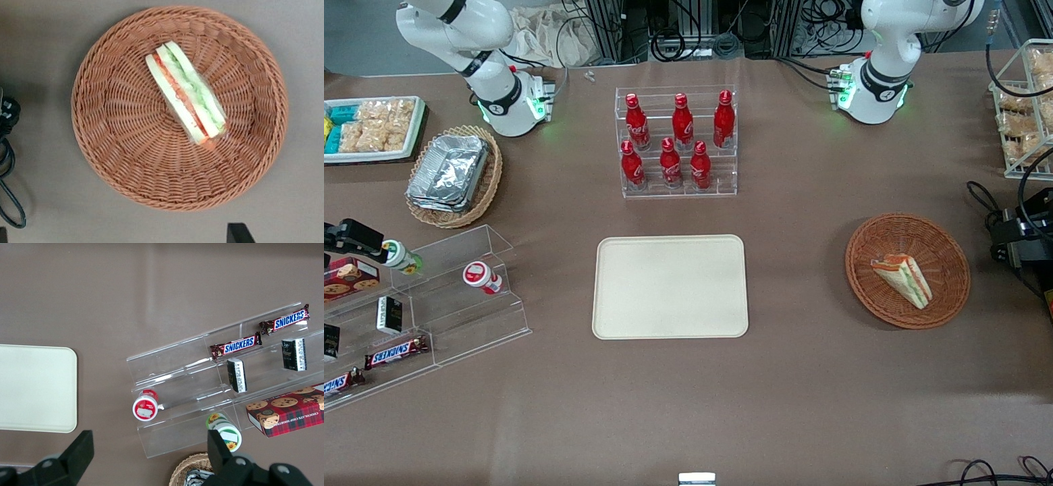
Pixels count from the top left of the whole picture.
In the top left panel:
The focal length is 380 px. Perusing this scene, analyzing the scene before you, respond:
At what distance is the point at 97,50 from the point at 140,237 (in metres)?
0.34

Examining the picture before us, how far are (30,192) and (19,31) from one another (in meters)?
0.27

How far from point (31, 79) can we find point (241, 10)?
1.061 feet

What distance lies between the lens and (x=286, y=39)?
0.51 meters

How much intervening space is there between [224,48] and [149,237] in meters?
0.34

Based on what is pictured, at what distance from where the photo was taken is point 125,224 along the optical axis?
639 millimetres

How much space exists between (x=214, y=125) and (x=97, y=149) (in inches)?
7.50

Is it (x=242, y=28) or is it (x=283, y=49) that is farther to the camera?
(x=283, y=49)

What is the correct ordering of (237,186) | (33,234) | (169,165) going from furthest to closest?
(33,234)
(169,165)
(237,186)

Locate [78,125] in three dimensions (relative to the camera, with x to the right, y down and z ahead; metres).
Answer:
(-0.116, 0.005, 0.522)

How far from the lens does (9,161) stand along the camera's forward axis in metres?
0.61

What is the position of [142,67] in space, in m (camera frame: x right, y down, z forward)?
(-0.028, -0.076, 0.526)

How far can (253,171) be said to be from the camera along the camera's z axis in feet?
1.72

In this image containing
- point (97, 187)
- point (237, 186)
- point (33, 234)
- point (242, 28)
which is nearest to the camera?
point (242, 28)

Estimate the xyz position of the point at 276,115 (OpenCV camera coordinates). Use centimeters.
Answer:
(15.1, -0.9, 49.3)

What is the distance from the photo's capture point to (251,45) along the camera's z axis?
0.46 m

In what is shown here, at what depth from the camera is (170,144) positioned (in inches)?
22.33

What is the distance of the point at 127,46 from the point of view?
0.51 metres

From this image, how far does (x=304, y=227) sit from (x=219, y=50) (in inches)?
12.89

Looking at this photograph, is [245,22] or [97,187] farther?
[97,187]

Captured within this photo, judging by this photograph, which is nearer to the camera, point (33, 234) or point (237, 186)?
point (237, 186)

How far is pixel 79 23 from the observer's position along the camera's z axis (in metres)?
0.53

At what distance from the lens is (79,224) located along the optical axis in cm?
64.6
